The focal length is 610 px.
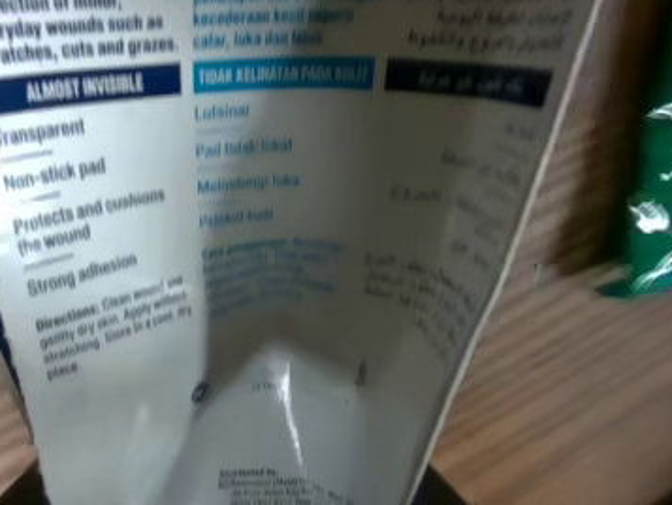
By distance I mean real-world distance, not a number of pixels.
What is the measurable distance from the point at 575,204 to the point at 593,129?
2.2cm

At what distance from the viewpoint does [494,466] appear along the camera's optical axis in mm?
225

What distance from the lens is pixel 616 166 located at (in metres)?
0.182

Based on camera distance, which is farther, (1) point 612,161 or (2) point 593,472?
(2) point 593,472

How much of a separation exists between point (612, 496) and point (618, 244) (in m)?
0.139

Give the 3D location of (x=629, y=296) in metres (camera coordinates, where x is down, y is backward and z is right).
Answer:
(0.013, -0.203, 0.088)

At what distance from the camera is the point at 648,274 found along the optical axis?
0.653 feet

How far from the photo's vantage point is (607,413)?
24.7 centimetres

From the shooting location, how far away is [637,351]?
0.778 feet

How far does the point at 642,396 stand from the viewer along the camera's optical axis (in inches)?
9.98

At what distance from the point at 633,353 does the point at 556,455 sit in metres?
0.047

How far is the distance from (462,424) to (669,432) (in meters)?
0.124

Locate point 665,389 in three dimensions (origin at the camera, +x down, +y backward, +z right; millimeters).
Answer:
(53, -259, 125)

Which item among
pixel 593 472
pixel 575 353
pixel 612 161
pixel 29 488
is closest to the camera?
pixel 29 488

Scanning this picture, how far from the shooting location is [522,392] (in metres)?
0.214

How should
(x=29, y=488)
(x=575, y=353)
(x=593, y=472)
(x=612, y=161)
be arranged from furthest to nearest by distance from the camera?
(x=593, y=472) → (x=575, y=353) → (x=612, y=161) → (x=29, y=488)

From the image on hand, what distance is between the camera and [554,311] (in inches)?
7.97

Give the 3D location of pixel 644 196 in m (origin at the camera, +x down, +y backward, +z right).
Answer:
(-0.015, -0.183, 0.083)

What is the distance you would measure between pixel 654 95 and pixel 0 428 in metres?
0.180

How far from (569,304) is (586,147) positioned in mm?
54

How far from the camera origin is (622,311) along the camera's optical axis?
0.218 m
